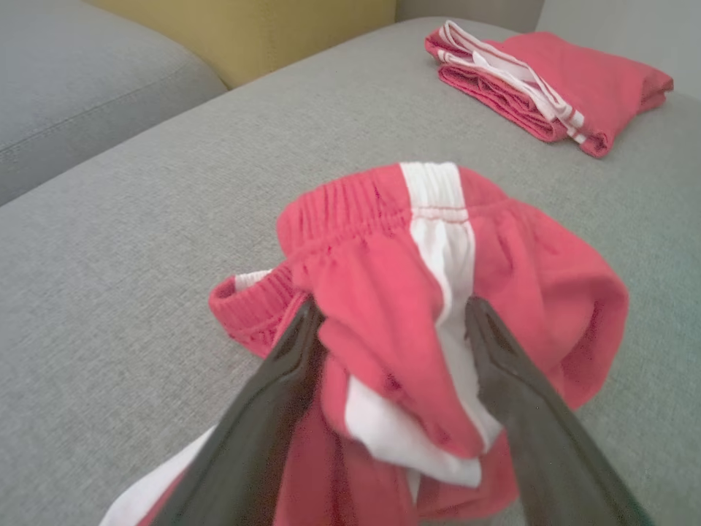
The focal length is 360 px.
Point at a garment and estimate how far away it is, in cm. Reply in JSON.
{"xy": [570, 90], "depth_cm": 30.0}
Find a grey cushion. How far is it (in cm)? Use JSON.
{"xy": [87, 367], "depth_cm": 15.1}
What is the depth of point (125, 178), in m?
0.236
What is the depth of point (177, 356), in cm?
15.7
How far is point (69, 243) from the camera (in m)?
0.196
